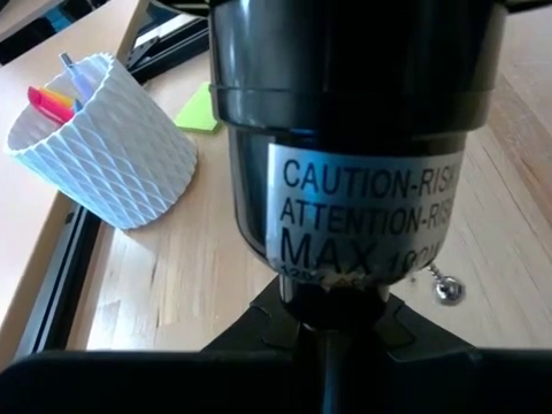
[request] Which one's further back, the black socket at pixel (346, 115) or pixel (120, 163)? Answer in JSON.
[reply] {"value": "pixel (120, 163)"}
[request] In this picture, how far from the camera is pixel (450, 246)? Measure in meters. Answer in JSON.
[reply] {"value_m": 0.226}
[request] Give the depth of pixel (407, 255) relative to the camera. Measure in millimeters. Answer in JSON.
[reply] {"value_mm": 64}
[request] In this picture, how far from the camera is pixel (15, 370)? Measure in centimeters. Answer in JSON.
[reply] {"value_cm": 3.5}
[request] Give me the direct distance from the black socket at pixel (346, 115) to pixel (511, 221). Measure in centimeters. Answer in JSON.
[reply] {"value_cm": 20.8}
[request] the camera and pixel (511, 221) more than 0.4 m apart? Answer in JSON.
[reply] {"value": false}
